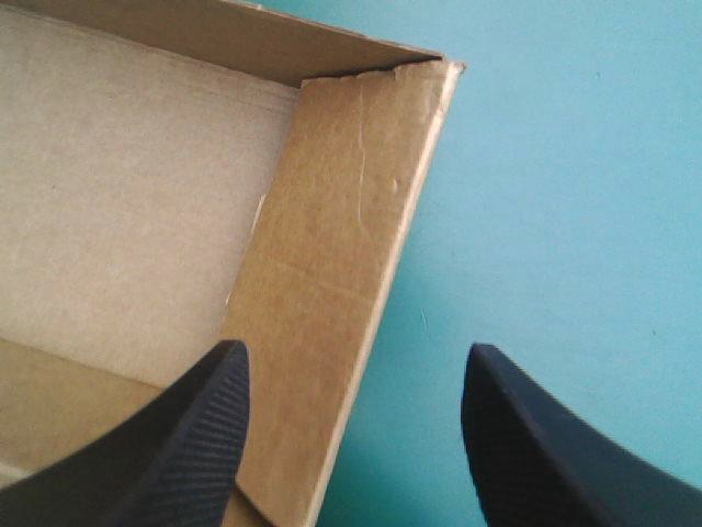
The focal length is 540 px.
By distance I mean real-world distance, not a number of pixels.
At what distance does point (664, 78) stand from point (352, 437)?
9.73 inches

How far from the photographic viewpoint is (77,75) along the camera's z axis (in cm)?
29.8

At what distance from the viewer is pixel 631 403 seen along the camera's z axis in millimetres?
280

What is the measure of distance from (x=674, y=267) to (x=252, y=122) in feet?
0.762

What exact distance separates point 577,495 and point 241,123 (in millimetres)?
258

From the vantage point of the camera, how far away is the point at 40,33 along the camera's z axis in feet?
0.987

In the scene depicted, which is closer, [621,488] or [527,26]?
[621,488]

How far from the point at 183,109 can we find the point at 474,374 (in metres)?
0.237

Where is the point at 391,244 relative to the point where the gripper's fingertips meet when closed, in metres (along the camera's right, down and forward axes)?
(0.012, -0.030, 0.051)

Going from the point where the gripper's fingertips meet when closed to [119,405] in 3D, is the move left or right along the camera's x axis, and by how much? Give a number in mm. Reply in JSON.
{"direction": "left", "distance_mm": 113}

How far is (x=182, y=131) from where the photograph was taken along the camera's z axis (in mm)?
294

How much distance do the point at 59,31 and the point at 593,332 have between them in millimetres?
329

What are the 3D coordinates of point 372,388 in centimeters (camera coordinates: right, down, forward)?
(1.2, 7.9, 28.6)

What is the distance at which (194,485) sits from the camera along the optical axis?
8.7 centimetres

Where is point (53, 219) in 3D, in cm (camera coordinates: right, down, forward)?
(-16.1, -1.0, 29.6)

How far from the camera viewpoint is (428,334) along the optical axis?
0.286m

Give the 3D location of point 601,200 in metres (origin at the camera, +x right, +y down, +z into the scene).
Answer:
(0.131, -0.020, 0.284)

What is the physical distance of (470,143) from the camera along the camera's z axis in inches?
11.39

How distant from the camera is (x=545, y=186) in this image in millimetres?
286

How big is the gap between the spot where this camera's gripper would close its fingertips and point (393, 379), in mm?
170

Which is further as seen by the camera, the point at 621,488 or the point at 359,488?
the point at 359,488

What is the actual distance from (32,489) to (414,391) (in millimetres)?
236

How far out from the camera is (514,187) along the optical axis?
0.287 meters

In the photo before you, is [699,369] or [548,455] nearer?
[548,455]

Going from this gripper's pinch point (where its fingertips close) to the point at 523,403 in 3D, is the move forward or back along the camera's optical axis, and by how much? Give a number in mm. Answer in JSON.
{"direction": "back", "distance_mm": 30}
